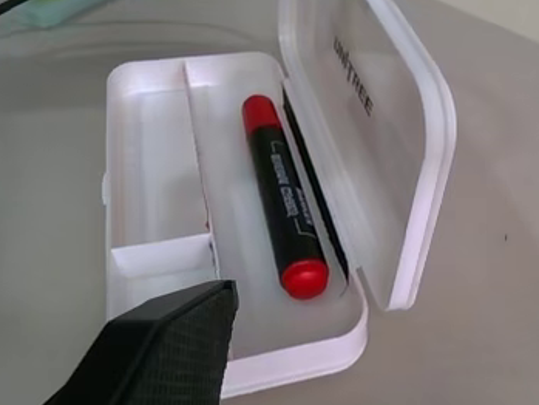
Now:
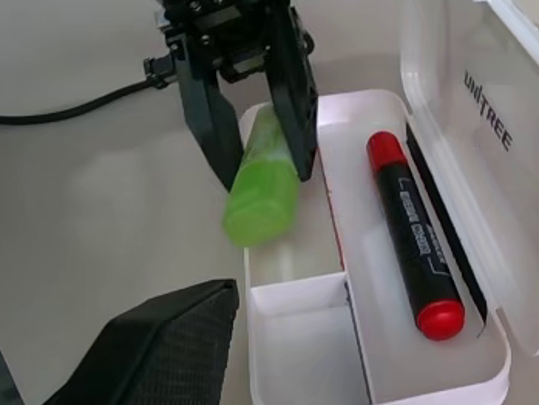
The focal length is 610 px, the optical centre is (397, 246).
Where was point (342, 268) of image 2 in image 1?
[207, 229]
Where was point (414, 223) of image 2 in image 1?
[283, 185]
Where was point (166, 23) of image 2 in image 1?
moved
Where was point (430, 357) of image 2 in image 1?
[291, 315]
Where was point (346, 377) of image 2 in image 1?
hidden
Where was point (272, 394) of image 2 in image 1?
hidden
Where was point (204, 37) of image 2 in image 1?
moved
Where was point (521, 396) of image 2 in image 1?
[379, 350]
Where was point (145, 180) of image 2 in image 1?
[1, 137]
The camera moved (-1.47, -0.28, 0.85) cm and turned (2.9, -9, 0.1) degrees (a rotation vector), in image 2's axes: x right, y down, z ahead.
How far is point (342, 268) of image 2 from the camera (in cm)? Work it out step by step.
In image 1: (207, 229)
Lens distortion: small
Corrected for the turn = (207, 229) rotated by (-2.9, 9, -0.1) degrees = (308, 260)
Disparity in x = 308 - 342 = -34 px
Pixels from centre = 308 - 397 = -89 px
Depth = (focal length × move right - pixels from centre × move ahead) / disparity = (610 × (-1.47) - (-89) × 0.85) / (-34) = (-896.7 - (-75.65)) / (-34) = -821.05 / (-34) = 24.1 cm
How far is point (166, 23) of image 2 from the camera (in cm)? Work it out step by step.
In image 1: it moved, so can't triangulate
Depth by eye ≈ 25.9 cm
